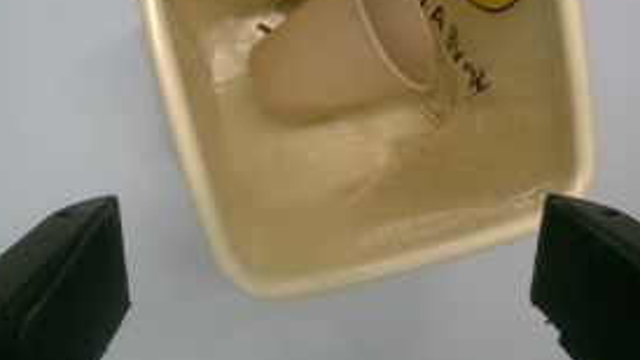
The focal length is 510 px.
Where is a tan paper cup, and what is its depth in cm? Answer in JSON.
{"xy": [311, 75], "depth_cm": 25.4}
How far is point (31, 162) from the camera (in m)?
0.31
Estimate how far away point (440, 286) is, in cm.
35.7
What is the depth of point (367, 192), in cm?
29.9
